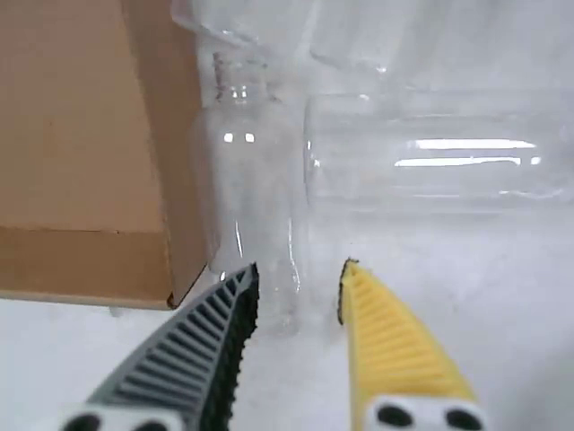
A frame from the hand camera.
**Please compute the straight-line distance between pixel (519, 57) and pixel (534, 96). Give it in inches.**
0.6

**From the camera's viewpoint, is pixel (111, 145) closer in than pixel (534, 96)? Reply YES or NO.**
NO.

**Estimate depth: pixel (500, 239). Give it in inches.**
6.9

**Estimate depth: pixel (108, 171). Give it in inches.**
7.7

**What's the 3D distance pixel (108, 171) to pixel (111, 145)? Give it in inches.**
0.5

**between pixel (519, 57) and pixel (272, 318) which is further from camera**
pixel (272, 318)

**what is distance of pixel (520, 334) to the camera
Give it in inches.**
7.4

